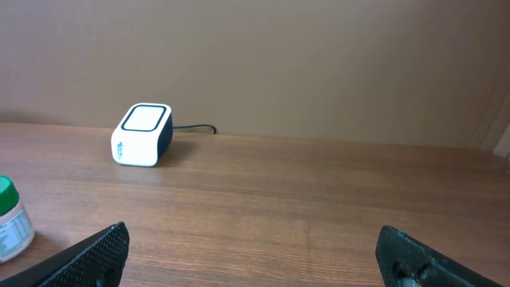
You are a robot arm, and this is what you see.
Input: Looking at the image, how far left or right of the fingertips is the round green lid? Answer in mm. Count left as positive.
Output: 265
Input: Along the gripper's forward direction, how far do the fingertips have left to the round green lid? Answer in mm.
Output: 158
